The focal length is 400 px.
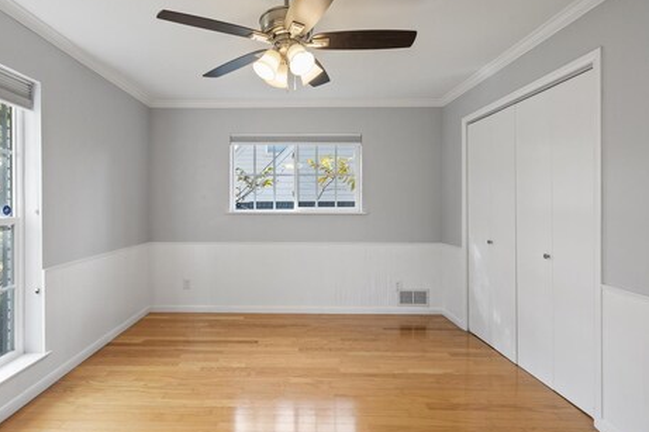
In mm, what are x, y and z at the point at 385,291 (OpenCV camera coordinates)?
(664, 862, 4706)

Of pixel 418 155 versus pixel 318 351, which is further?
pixel 418 155

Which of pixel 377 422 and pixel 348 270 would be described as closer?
pixel 377 422

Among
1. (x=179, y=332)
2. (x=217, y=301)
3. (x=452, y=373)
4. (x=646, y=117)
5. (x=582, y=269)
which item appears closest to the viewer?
(x=646, y=117)

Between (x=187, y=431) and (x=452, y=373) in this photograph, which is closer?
(x=187, y=431)

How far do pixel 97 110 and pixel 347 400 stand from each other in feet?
9.89

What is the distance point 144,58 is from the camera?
3142 mm

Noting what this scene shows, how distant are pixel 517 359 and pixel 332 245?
208 cm

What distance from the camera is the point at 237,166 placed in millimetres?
4646

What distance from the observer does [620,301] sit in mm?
2322

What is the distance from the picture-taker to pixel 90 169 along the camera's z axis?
3.18 m

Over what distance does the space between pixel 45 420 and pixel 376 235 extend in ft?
11.4

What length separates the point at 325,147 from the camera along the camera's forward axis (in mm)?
4714

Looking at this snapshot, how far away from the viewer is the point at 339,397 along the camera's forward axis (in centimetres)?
270

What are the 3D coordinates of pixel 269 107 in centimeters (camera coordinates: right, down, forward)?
(-64, -123, 454)

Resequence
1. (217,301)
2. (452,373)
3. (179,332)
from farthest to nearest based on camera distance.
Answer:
(217,301) → (179,332) → (452,373)

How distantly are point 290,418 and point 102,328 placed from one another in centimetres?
203

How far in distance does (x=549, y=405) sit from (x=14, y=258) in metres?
3.58

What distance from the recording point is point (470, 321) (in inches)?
162

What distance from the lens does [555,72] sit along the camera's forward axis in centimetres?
278

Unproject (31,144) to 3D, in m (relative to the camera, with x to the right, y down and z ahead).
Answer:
(-1.95, -0.48, 2.50)

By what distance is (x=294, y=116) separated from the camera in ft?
15.0

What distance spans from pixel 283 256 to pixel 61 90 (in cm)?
274
